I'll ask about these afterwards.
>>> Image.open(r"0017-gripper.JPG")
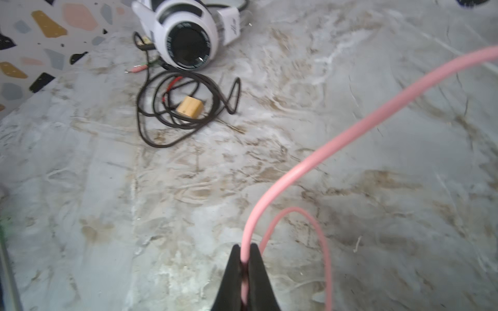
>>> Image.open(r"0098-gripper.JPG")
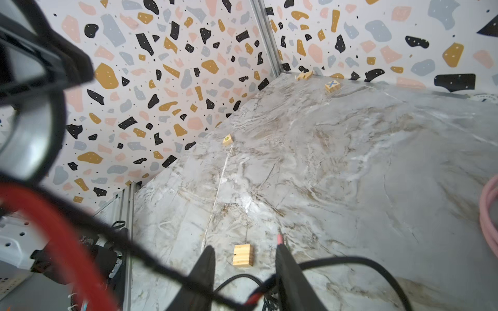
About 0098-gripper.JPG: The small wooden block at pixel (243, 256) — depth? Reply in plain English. Depth: 290 mm.
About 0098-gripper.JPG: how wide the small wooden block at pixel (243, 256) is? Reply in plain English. Maybe 35 mm.
